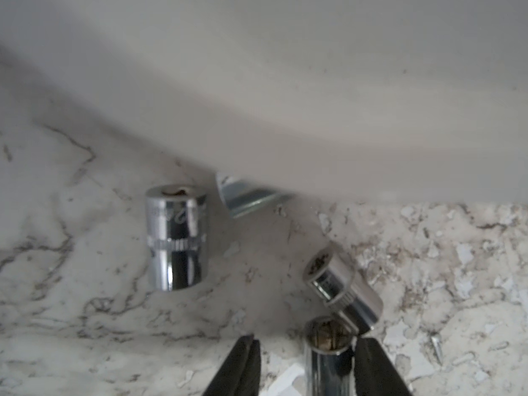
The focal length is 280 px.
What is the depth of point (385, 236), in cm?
10.3
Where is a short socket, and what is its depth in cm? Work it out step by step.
Pixel: (176, 202)
Edge pixels: (147, 239), (206, 236)
Apparent size = sqrt((206 - 147)**2 + (239 - 236)**2) = 59 px
Physical size ~ 1.6 cm
Distance from the camera = focal length * physical size / apparent size = 280 * 1.6 / 59 = 7.6 cm
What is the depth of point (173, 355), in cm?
10.4
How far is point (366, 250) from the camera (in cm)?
10.4
